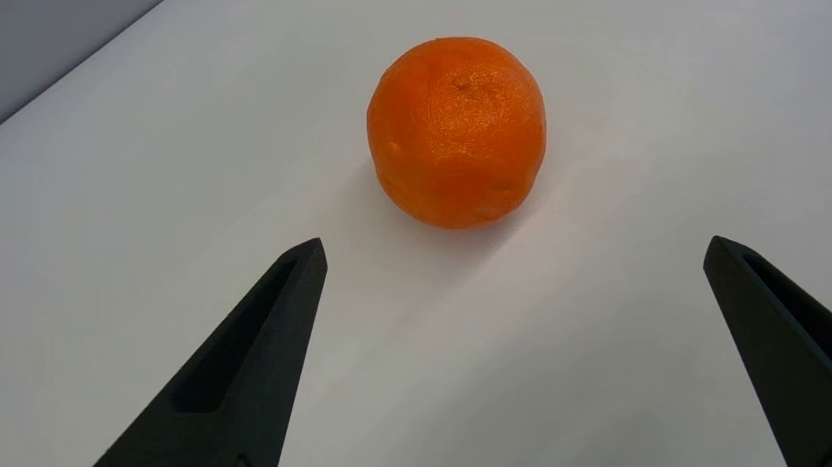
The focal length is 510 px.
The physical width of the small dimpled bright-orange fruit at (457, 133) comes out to 7 cm.
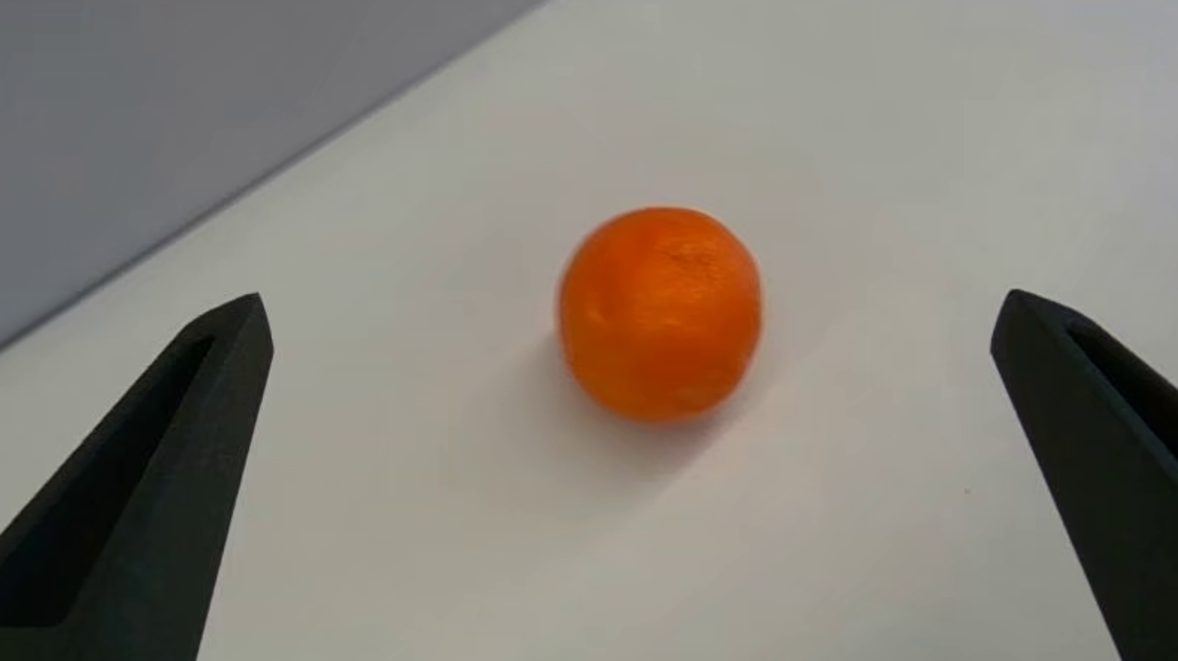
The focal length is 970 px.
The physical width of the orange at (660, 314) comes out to 7 cm.
